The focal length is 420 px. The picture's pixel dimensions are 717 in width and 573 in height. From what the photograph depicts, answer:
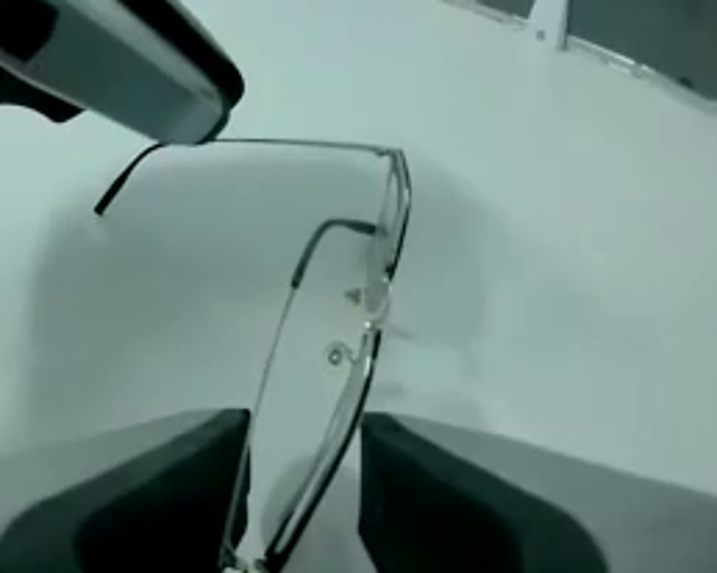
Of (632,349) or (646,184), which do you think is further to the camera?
(646,184)

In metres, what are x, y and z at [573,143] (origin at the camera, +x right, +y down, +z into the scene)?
(0.149, -0.092, 0.262)

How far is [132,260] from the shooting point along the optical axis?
0.18 meters

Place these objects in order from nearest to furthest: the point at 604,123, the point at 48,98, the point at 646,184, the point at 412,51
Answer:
1. the point at 48,98
2. the point at 646,184
3. the point at 604,123
4. the point at 412,51

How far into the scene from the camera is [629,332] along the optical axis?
0.17 m

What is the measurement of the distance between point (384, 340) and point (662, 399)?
0.11 meters

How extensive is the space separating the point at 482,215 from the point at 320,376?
0.391 ft

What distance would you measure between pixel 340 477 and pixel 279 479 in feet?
0.06

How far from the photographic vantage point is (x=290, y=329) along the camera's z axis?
16.4 cm

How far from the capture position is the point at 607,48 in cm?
35.0

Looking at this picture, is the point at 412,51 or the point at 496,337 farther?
the point at 412,51

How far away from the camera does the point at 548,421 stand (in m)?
0.15

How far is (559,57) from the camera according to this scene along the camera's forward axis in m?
0.37

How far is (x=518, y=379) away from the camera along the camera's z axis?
0.16m

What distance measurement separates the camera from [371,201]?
214 mm

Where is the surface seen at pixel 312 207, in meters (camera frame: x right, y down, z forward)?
(-0.023, -0.040, 0.209)

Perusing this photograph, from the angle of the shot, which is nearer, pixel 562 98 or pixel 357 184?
pixel 357 184

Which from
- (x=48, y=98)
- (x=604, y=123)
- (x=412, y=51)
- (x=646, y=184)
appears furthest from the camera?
(x=412, y=51)

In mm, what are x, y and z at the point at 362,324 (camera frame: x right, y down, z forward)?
(2, 15, 168)

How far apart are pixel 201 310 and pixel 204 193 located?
0.255 feet

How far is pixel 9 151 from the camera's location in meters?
0.23

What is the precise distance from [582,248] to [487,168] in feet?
0.24

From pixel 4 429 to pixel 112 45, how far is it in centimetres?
14.0
